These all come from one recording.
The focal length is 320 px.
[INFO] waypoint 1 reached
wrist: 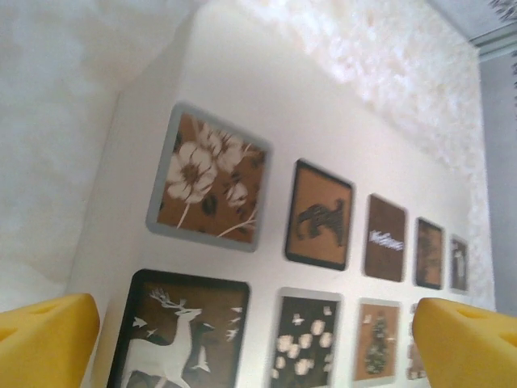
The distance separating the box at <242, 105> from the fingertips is 7 centimeters.
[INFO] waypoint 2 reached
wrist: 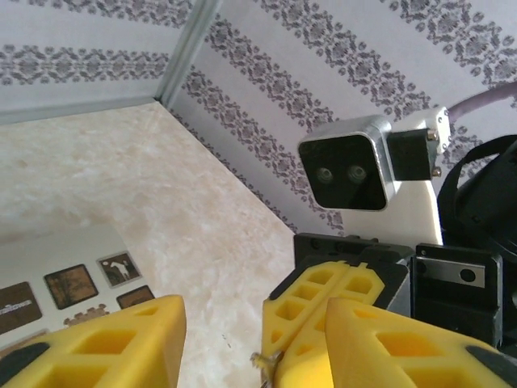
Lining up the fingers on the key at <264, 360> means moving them 0 centimeters to the right and 3 centimeters down.
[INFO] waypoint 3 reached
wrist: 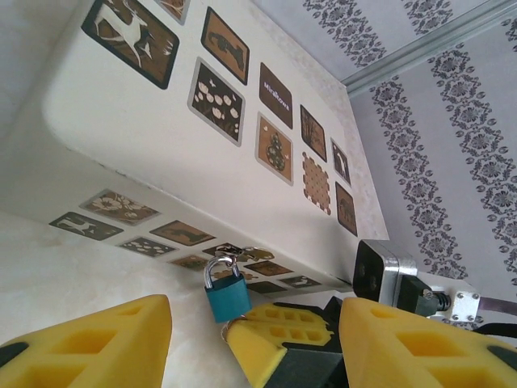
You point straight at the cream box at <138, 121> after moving 5 centimeters to the left and 4 centimeters up.
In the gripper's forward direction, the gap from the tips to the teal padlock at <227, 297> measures 7 centimeters.
